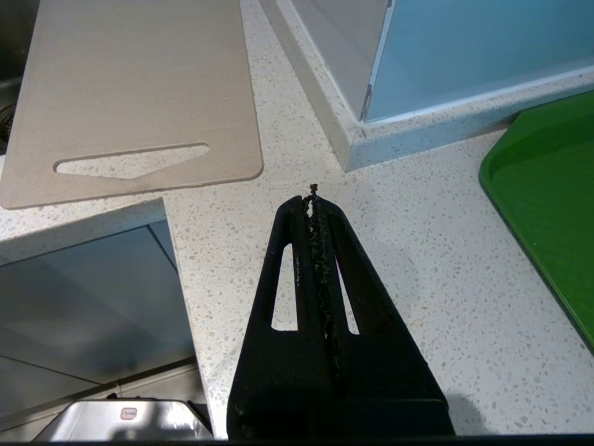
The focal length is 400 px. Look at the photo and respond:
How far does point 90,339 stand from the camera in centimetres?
58.9

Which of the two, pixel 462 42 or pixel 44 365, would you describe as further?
pixel 44 365

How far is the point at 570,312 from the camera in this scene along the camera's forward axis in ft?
0.990

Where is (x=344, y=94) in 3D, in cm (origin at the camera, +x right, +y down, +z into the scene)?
(4.0, -11.2, 35.2)

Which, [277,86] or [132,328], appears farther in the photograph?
[132,328]

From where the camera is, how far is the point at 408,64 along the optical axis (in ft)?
0.998

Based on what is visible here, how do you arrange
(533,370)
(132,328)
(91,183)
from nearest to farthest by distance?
1. (533,370)
2. (91,183)
3. (132,328)

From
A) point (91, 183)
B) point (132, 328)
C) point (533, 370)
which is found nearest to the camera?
point (533, 370)

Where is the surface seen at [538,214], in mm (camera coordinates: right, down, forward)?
(205, -7, 351)

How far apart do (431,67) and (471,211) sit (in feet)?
0.400

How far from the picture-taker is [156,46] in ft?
1.375

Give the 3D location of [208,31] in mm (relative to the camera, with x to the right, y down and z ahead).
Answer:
(-97, -210, 429)

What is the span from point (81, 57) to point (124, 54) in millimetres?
47

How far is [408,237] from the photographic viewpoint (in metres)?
0.329

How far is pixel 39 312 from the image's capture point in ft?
1.524

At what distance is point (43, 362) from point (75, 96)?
461 mm

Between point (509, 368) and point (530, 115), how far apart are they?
23.1 centimetres

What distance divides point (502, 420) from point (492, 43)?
0.886 ft

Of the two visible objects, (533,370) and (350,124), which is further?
(350,124)

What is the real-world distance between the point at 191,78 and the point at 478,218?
299 millimetres

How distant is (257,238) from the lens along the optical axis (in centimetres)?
32.1

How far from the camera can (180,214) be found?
33.1 centimetres

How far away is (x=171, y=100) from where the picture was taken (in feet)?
1.261
